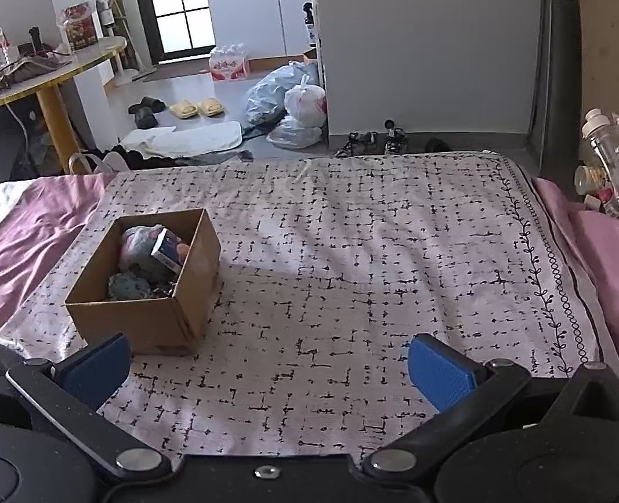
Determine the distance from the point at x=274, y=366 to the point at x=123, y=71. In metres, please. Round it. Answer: 3.31 metres
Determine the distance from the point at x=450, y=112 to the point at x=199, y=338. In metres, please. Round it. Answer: 1.54 metres
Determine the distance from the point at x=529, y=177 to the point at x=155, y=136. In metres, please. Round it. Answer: 1.84 metres
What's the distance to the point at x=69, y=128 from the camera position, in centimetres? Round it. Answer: 115 centimetres
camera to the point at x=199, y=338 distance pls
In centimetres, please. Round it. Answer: 53 centimetres
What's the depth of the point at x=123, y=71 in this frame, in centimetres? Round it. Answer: 302 centimetres
